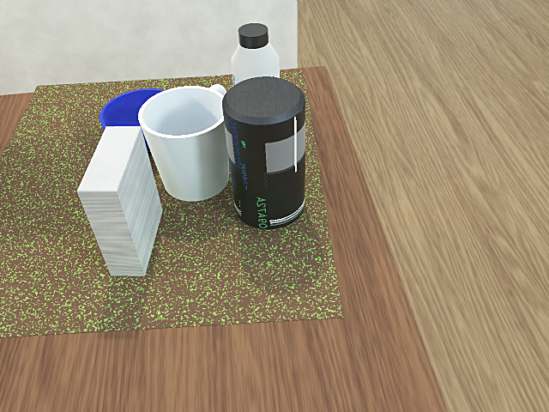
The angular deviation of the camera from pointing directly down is 46°.
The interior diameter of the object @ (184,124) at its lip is 74 millimeters.
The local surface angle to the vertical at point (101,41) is 0°.
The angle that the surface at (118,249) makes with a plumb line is 0°.
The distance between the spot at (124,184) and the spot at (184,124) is 148 millimeters.
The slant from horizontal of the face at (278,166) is 90°.
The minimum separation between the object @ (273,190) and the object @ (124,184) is 68 millimeters.
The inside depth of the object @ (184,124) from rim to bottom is 74 millimeters.
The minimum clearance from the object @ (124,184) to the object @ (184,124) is 12 millimeters.
